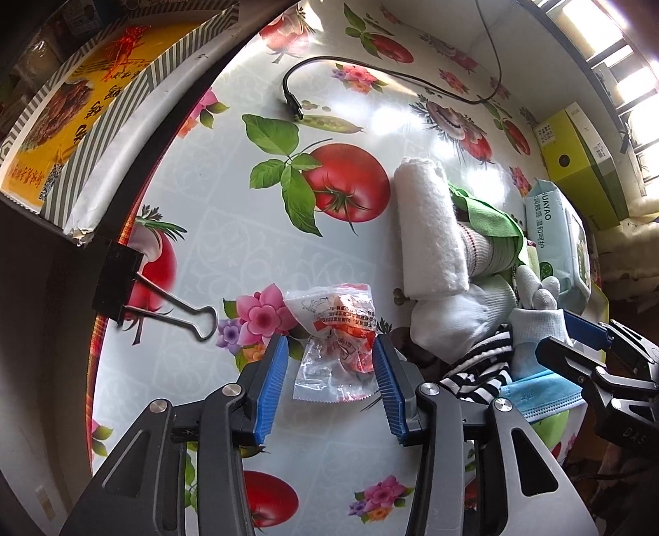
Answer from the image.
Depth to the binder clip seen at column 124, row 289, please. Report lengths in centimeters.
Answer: I'd estimate 12.7 centimeters.
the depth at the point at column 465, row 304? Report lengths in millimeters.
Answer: The depth is 153 millimeters.
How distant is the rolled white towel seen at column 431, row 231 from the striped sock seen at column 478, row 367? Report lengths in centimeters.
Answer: It comes to 9.9 centimeters.
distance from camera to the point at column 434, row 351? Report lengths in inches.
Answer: The camera is 6.1 inches from the point at column 434, row 351.
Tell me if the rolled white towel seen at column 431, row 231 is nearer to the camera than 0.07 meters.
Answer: No
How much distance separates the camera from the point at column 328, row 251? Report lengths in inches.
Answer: Roughly 6.5 inches from the viewpoint.
